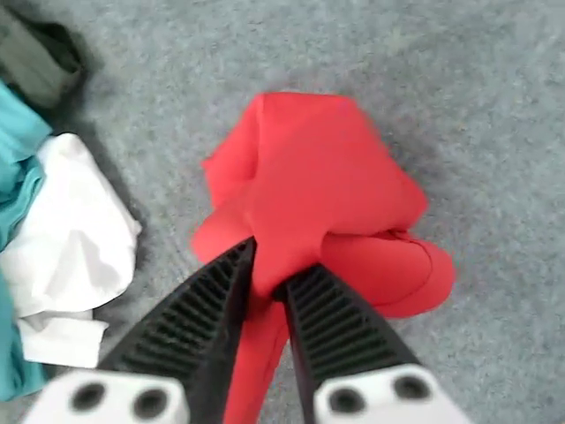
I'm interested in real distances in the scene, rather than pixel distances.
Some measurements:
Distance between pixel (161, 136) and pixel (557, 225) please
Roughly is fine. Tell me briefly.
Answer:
Roughly 309 mm in a straight line.
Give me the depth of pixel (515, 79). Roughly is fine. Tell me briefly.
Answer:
Approximately 308 mm.
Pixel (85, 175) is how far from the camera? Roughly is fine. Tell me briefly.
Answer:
Estimated at 300 mm.
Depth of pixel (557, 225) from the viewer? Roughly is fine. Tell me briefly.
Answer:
Close to 307 mm.
